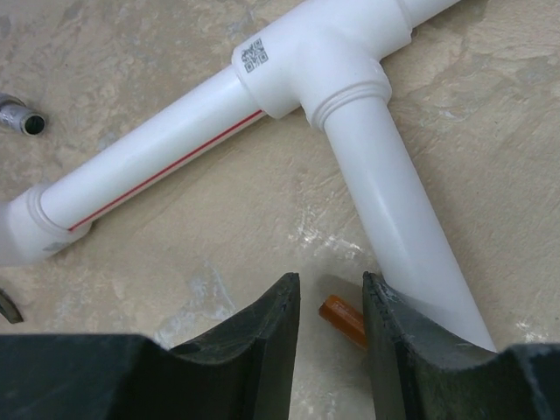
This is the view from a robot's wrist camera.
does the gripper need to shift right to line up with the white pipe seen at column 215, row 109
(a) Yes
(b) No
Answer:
b
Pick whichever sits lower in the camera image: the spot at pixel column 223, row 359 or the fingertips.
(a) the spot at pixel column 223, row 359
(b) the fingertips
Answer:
a
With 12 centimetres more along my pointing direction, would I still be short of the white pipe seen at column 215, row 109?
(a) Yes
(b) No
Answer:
b
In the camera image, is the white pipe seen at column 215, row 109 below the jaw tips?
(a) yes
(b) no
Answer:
b
